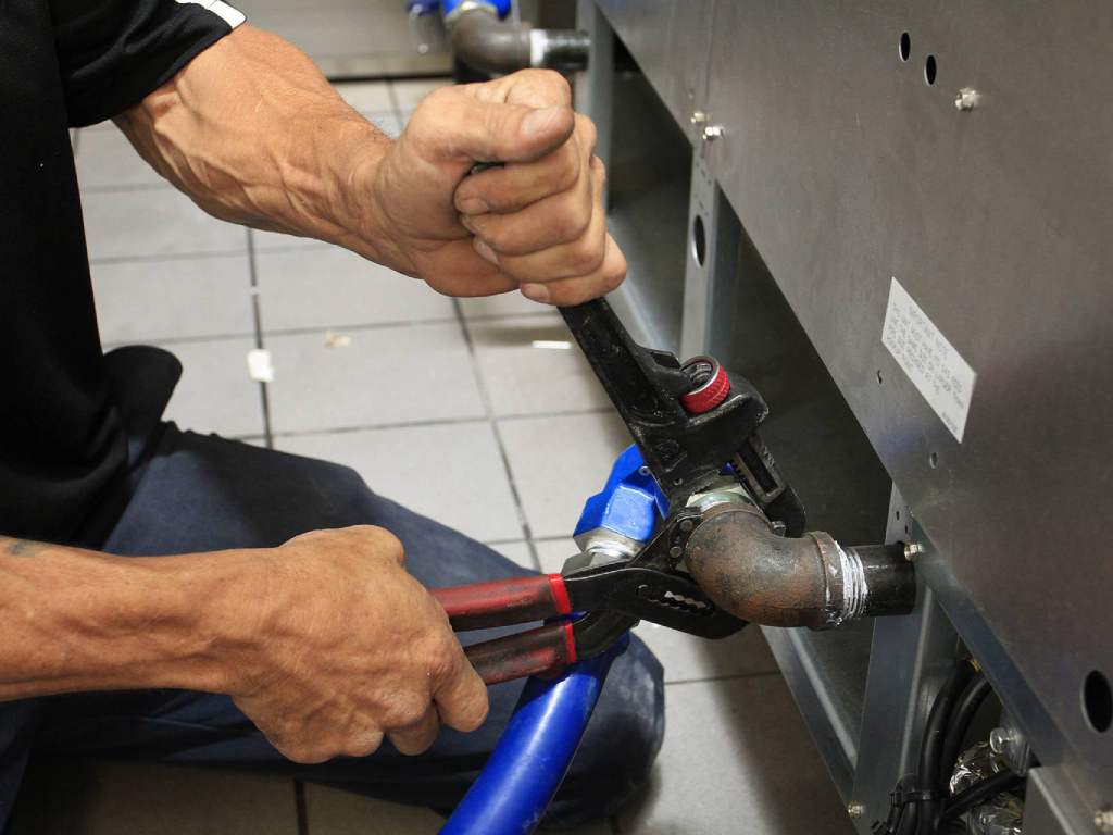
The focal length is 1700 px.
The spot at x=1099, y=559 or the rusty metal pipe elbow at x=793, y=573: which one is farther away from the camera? the rusty metal pipe elbow at x=793, y=573
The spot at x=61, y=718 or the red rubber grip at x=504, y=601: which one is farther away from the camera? the spot at x=61, y=718
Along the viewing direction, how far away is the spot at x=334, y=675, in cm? 76.9 centimetres
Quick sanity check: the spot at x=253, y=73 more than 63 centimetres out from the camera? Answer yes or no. yes
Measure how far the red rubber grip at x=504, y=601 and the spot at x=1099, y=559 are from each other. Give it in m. 0.299 metres
